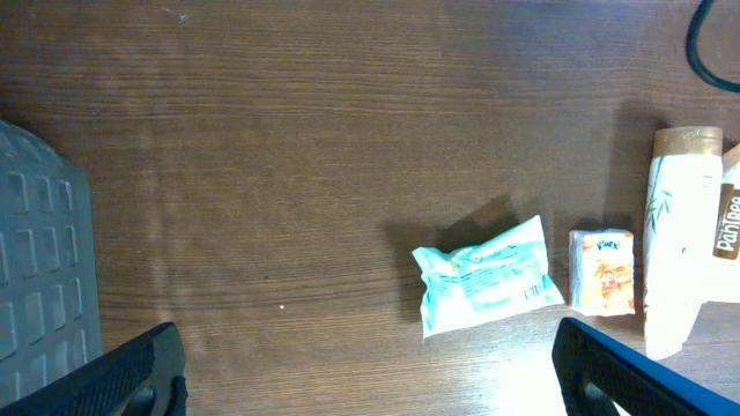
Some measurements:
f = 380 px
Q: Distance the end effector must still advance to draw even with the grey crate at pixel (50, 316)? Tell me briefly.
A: Estimated 4.2 inches.
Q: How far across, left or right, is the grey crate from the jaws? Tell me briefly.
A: Roughly 7.8 inches to the left for the grey crate.
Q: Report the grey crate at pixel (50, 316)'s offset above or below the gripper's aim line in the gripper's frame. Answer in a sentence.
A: The gripper's vertical error to the grey crate at pixel (50, 316), expressed in its own frame, is 3.5 inches down.
